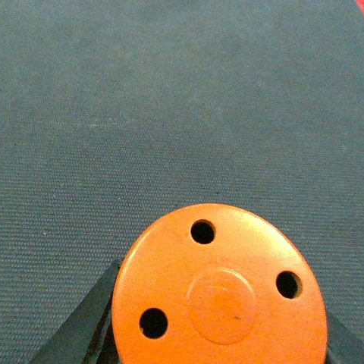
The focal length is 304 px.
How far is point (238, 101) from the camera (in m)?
0.245
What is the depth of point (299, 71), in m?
0.276
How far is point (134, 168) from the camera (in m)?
0.200
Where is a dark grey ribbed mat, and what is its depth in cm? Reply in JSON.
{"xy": [96, 113], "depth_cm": 22.2}
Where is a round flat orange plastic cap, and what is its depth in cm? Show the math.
Location: (220, 291)
Edge pixels: (116, 284), (317, 284)
Size in pixels = 317 − 116 = 201 px
True size ≈ 4.5 cm
Distance from the camera = focal length × true size / size in pixels = 304 × 4.5 / 201 = 6.8 cm
